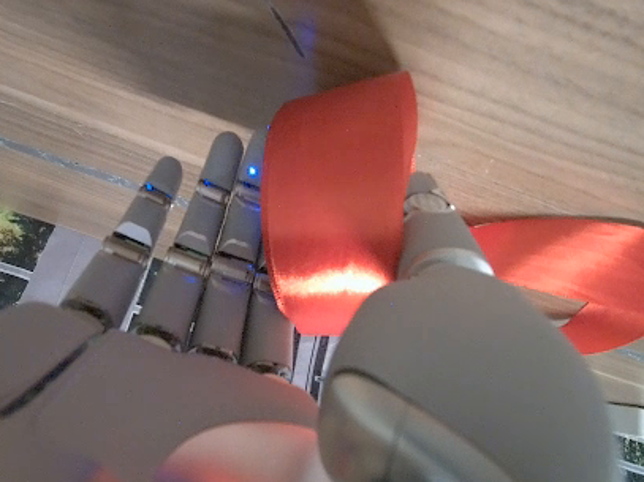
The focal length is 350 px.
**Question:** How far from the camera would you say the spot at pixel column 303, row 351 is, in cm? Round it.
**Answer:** Approximately 56cm

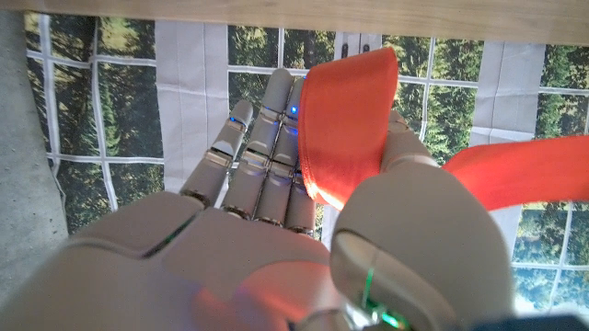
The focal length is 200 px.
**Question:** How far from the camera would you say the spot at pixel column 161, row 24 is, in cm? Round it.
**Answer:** Approximately 43cm

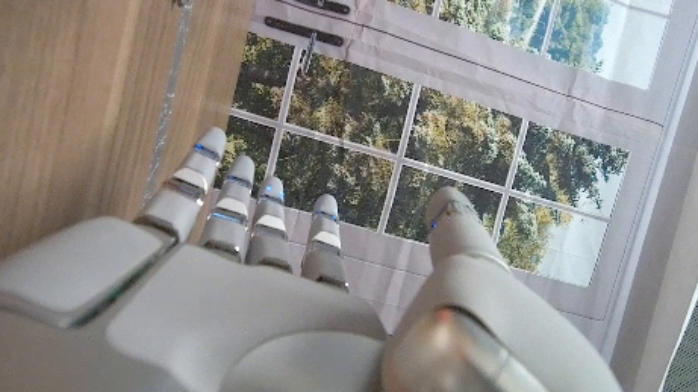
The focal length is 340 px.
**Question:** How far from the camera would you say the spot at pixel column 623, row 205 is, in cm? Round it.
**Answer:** Approximately 63cm

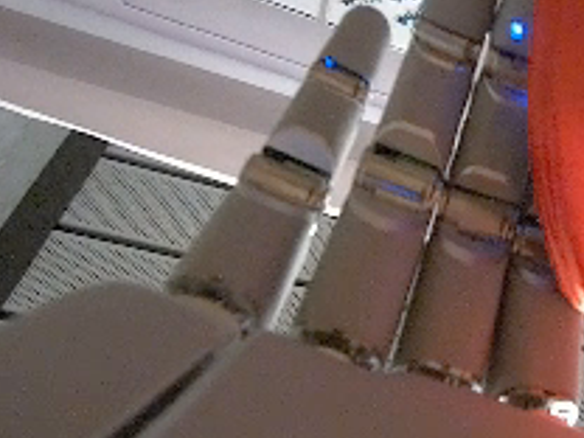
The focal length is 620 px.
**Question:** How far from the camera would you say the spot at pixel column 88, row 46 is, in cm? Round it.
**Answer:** Approximately 68cm

